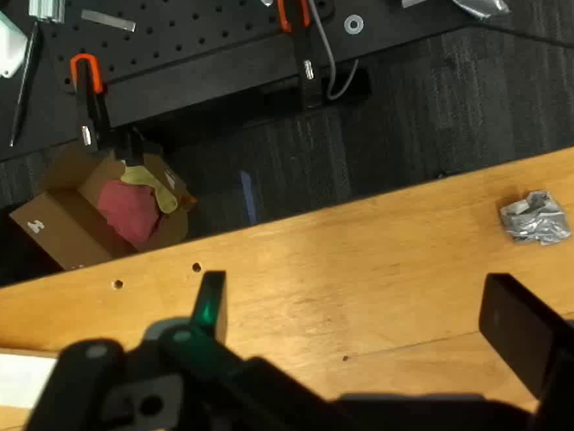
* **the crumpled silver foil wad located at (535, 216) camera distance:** 40.9 centimetres.
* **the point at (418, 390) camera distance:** 45.5 centimetres.
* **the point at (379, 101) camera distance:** 122.5 centimetres.
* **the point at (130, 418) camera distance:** 10.8 centimetres.
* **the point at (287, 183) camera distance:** 125.9 centimetres.
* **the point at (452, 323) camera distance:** 44.5 centimetres.
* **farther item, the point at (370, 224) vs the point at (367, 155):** The point at (367, 155).
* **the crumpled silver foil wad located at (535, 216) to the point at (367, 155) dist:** 84.4 centimetres.
